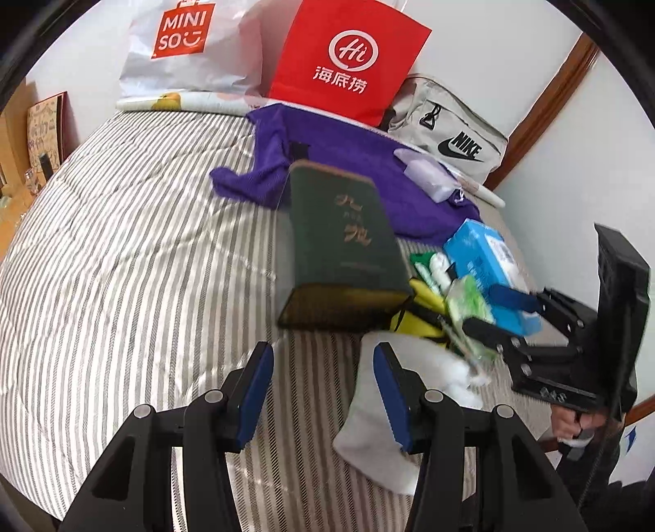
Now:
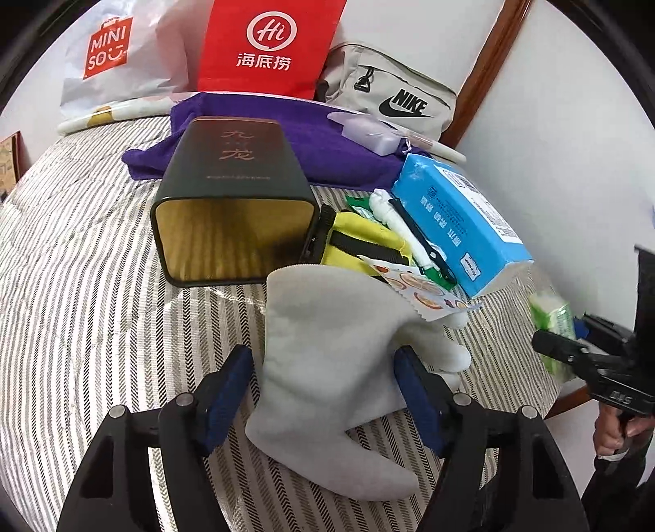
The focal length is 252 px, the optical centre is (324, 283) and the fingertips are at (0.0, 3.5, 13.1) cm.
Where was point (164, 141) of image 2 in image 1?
[261, 170]
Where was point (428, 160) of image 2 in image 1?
[480, 227]
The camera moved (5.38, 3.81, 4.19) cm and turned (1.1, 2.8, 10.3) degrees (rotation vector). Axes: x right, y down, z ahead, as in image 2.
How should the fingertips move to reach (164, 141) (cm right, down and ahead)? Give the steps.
In image 1: (261, 170)
Lens distortion: too large to triangulate
Depth ≈ 15.6 cm
Right of the camera ≈ -13.5 cm
Down from the camera ≈ -12.1 cm
Offset = (right, down, depth) − fingertips = (-13.5, -12.1, 15.6) − (0.0, 3.5, 13.1) = (-13.5, -15.6, 2.5) cm
Between the fingers? no
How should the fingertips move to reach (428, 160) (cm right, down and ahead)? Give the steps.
In image 1: (480, 227)
Lens distortion: too large to triangulate
Depth ≈ 23.4 cm
Right of the camera ≈ 11.4 cm
Down from the camera ≈ -13.5 cm
Offset = (right, down, depth) − fingertips = (11.4, -13.5, 23.4) − (0.0, 3.5, 13.1) = (11.4, -17.0, 10.3) cm
Between the fingers? no
